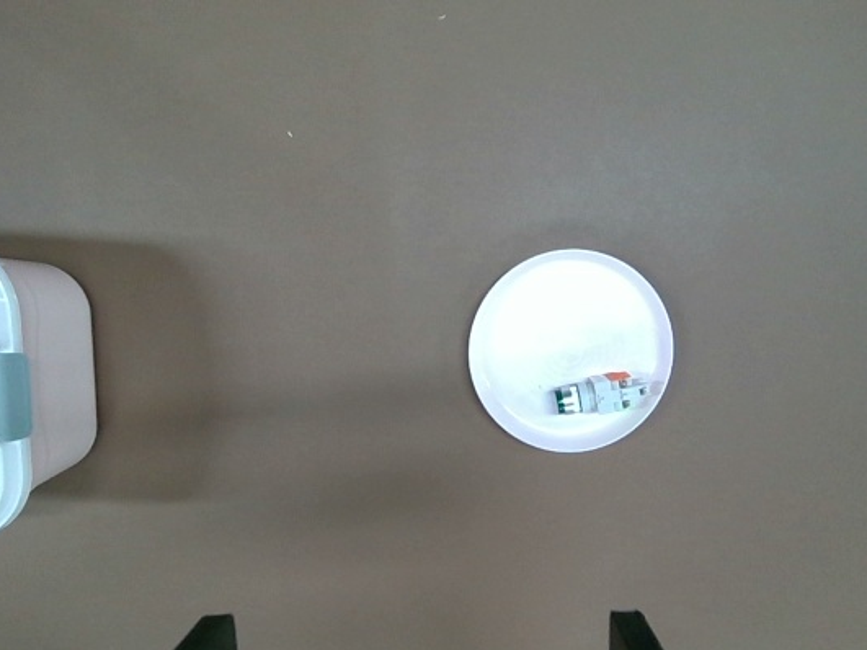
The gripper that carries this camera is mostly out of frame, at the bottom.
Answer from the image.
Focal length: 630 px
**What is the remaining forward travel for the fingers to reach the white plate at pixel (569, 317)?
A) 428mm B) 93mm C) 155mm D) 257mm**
A)

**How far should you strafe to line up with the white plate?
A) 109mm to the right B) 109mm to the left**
A)

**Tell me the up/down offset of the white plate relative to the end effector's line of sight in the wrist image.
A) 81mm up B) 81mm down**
A)

